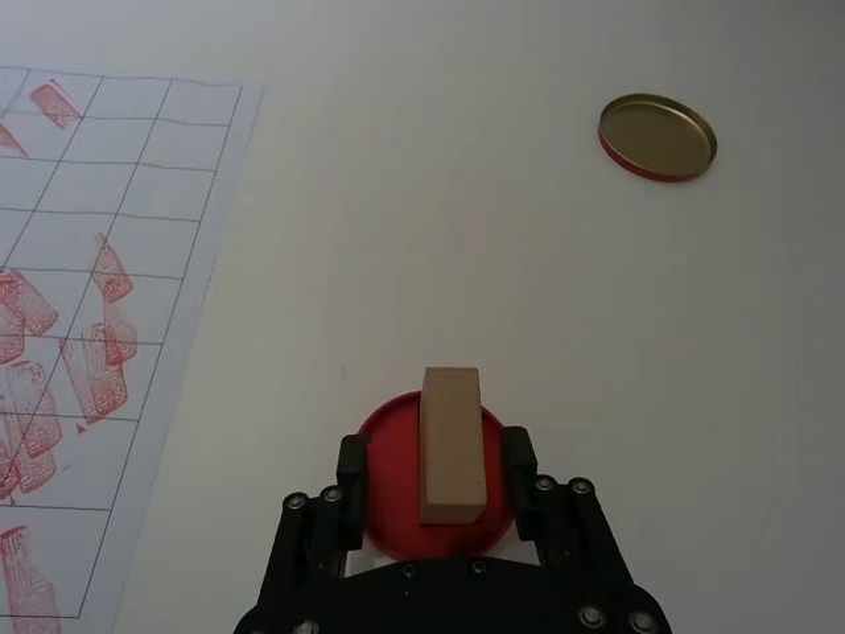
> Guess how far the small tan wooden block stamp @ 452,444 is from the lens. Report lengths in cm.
The depth is 16.4 centimetres.
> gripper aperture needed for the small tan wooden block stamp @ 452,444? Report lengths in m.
Around 0.020 metres across.
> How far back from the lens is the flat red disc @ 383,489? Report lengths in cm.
Approximately 17.9 centimetres.
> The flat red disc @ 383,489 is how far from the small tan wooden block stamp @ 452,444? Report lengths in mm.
34 millimetres or so.
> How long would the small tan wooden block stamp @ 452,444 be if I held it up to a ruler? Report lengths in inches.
around 2.0 inches
